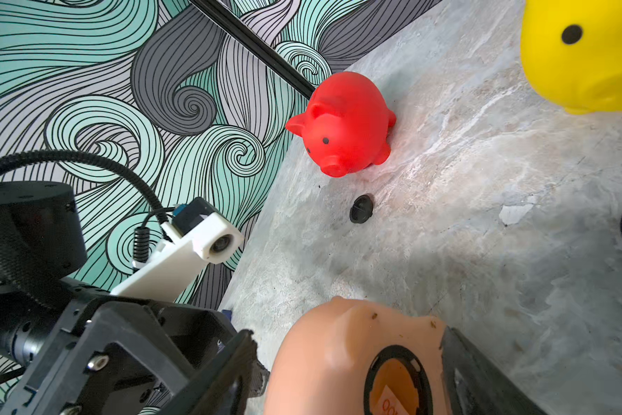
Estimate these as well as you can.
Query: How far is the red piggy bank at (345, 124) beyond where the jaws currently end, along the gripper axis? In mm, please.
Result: Estimated 206 millimetres.
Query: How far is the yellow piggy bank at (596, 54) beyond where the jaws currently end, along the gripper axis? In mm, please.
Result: Estimated 68 millimetres.
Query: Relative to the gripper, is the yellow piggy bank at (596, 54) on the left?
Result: No
